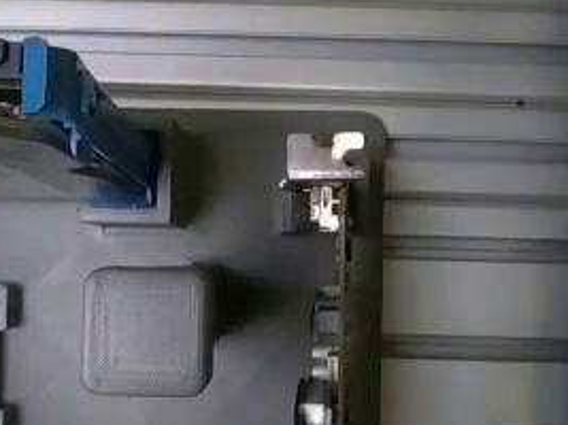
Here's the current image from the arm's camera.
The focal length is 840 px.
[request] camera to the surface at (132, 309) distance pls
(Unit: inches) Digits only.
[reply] 7.4
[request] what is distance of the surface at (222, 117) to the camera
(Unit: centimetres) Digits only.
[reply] 33.3
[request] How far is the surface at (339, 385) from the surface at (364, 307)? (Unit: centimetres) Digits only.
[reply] 7.8
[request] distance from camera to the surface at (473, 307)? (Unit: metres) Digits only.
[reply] 0.335
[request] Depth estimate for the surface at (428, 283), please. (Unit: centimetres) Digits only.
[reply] 33.6
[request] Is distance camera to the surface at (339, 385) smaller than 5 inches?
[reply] Nope.
